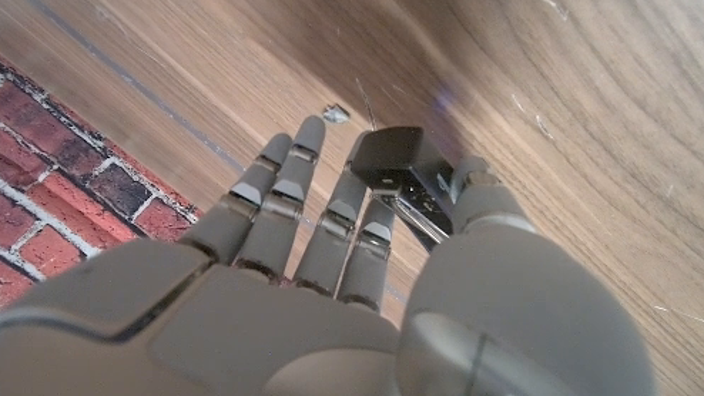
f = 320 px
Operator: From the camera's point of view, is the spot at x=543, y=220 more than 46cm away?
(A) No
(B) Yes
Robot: A
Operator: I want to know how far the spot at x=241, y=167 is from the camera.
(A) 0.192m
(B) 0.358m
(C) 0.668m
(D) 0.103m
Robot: B
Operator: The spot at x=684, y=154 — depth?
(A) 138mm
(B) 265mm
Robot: A
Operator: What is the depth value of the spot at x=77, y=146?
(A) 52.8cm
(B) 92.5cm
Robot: A
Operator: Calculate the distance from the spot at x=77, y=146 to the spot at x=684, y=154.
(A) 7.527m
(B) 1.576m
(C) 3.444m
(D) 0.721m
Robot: D
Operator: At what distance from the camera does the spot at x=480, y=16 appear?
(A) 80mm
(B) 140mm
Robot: B
